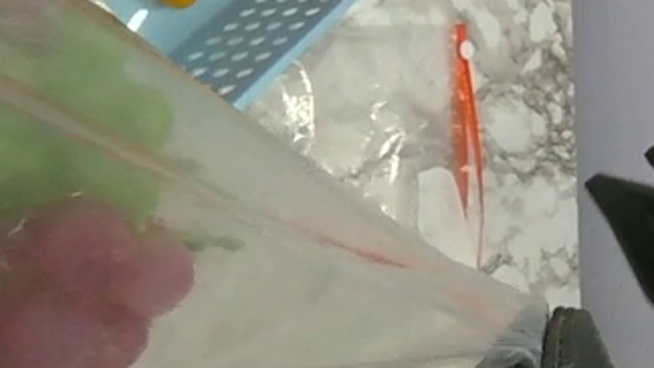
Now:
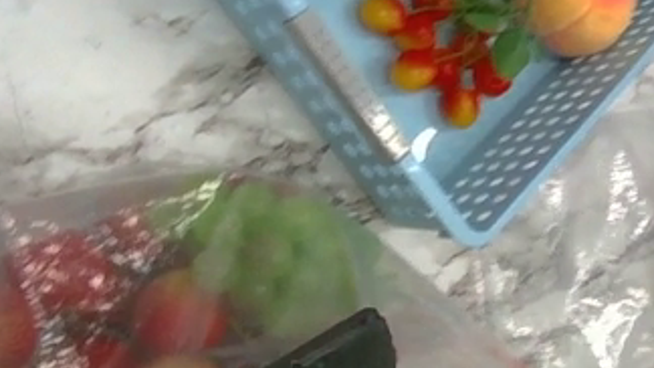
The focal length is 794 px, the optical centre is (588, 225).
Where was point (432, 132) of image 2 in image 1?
[141, 11]
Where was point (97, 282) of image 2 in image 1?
out of view
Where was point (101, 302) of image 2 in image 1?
out of view
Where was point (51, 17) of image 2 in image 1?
out of view
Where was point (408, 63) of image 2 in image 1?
out of view
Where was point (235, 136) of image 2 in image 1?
out of view
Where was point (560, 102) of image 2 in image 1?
out of view
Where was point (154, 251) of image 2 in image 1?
out of view
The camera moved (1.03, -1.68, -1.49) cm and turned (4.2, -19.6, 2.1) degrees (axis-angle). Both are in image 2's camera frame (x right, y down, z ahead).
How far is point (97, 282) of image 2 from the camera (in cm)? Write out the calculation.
In image 1: out of view, so can't triangulate
Depth: about 27.7 cm
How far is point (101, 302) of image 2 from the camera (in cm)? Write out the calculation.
In image 1: out of view, so can't triangulate
Depth: about 27.6 cm
